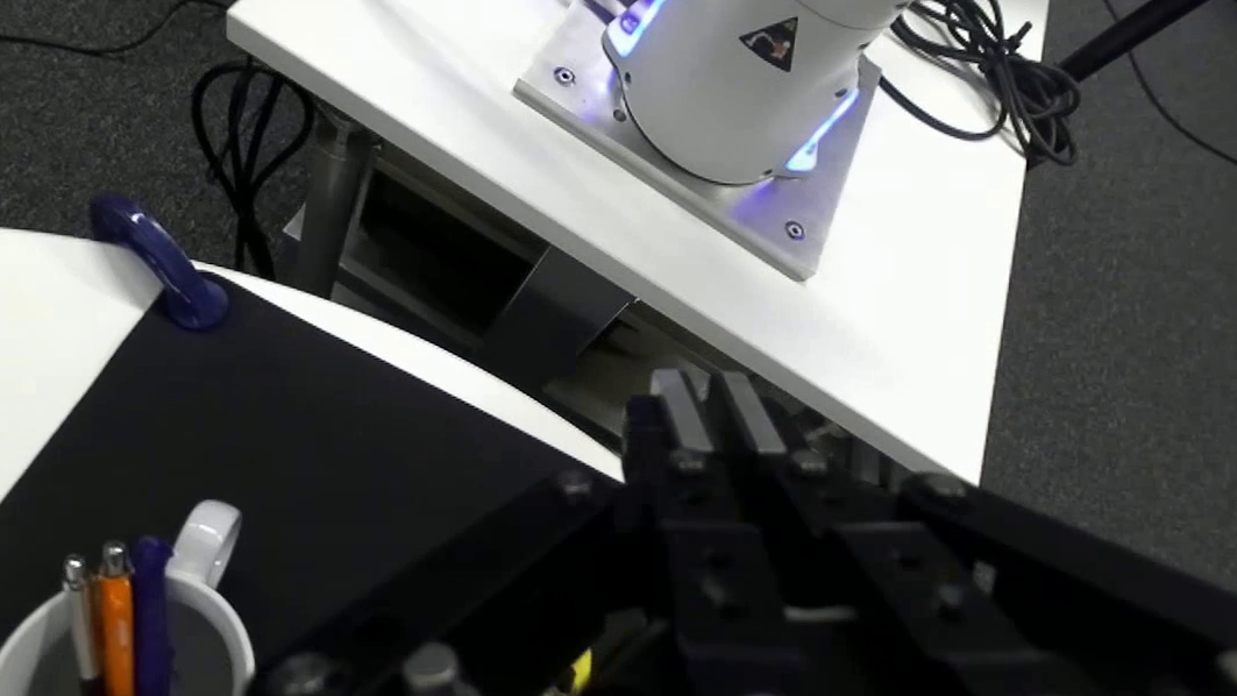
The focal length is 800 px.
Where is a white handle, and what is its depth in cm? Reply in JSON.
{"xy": [213, 525], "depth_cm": 32.8}
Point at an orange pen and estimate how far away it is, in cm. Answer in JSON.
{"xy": [115, 592], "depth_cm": 28.2}
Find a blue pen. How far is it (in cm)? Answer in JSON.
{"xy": [151, 552], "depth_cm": 28.6}
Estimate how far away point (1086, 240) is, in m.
2.012
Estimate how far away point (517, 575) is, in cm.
10.0
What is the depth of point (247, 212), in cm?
99.1
